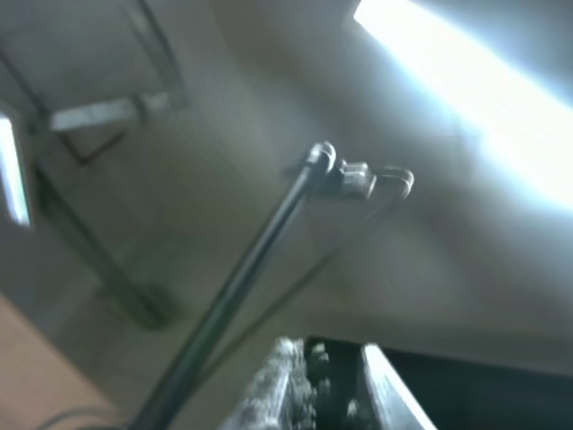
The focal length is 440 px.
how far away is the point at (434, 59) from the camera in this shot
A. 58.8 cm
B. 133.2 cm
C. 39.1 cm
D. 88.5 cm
B. 133.2 cm

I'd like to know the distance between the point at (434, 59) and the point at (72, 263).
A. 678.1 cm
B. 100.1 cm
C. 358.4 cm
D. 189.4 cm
C. 358.4 cm

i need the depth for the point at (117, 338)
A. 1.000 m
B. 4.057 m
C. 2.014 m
B. 4.057 m

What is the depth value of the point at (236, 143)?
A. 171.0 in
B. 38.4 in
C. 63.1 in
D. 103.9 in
D. 103.9 in

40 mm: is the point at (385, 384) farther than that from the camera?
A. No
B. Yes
B. Yes

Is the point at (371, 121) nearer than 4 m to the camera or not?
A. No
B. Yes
B. Yes

